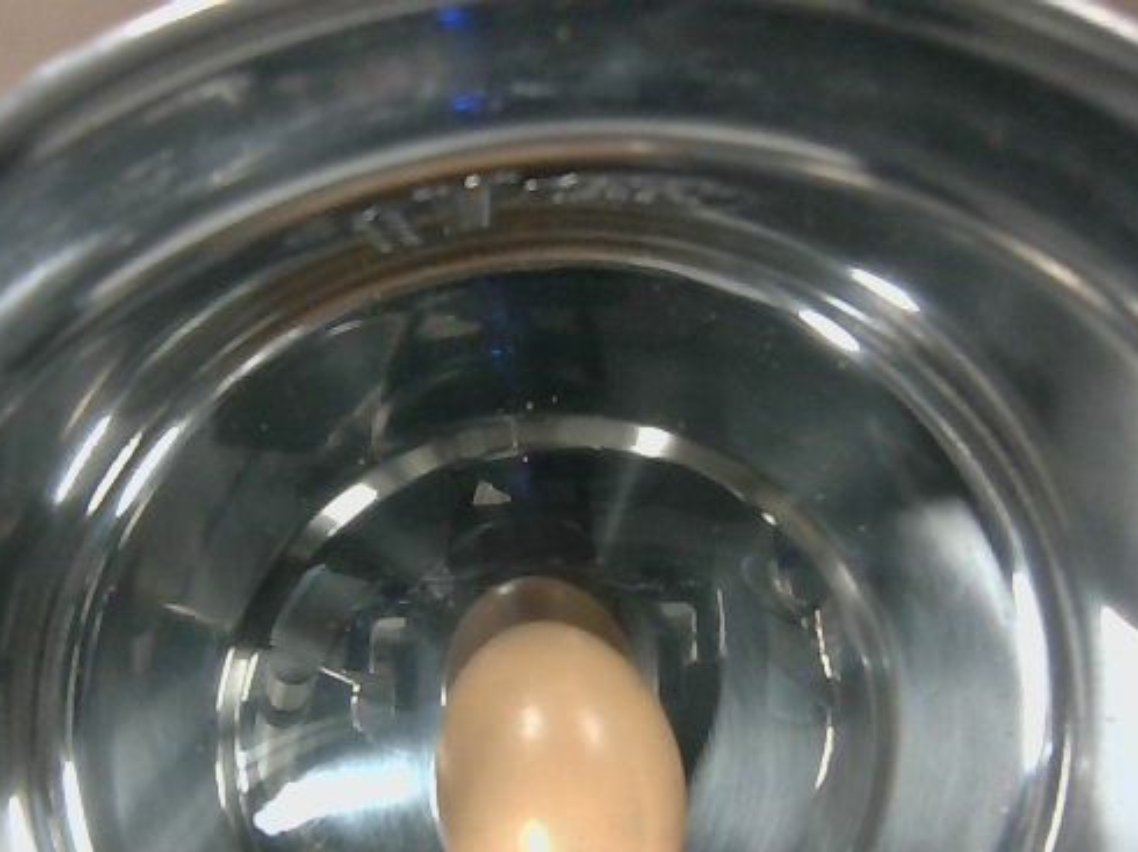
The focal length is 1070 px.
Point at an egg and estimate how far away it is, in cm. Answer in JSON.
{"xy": [556, 748], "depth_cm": 15.5}
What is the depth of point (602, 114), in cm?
12.1
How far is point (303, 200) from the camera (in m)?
0.124
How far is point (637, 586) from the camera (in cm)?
20.5
